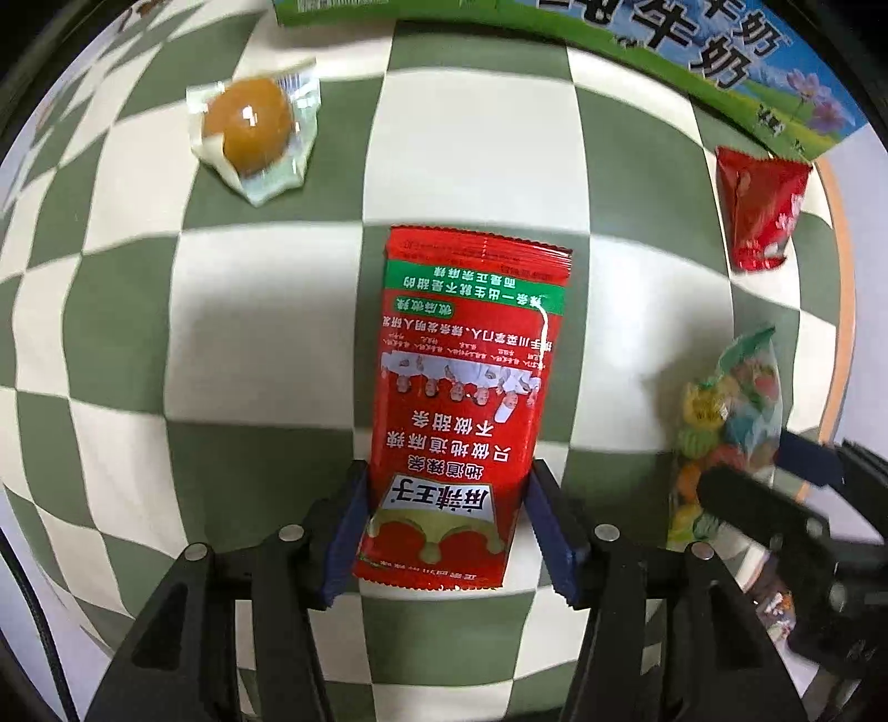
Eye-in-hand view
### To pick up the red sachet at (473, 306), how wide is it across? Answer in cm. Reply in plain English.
The width of the red sachet at (473, 306) is 4.8 cm.

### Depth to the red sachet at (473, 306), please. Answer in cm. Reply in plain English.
The image puts the red sachet at (473, 306) at a depth of 9.3 cm.

